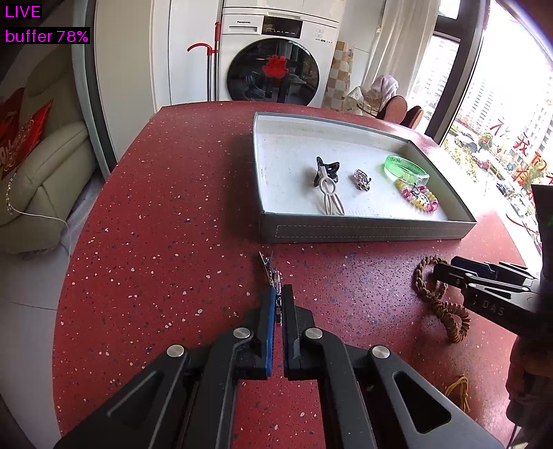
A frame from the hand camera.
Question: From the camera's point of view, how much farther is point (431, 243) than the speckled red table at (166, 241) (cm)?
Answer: ~3.9 centimetres

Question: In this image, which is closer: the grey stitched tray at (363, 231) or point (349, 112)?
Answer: the grey stitched tray at (363, 231)

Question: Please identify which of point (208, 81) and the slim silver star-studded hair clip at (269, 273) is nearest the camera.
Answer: the slim silver star-studded hair clip at (269, 273)

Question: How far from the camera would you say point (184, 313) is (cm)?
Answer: ~13.2 centimetres

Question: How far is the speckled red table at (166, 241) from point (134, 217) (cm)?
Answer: ~5.3 centimetres

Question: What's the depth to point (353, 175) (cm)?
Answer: ~25.3 centimetres

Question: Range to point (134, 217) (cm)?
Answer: ~17.7 centimetres

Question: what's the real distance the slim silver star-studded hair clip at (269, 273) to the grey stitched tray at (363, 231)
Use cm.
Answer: ~8.4 centimetres

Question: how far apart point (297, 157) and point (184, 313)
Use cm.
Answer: ~21.9 centimetres

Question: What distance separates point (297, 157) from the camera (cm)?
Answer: ~25.9 centimetres

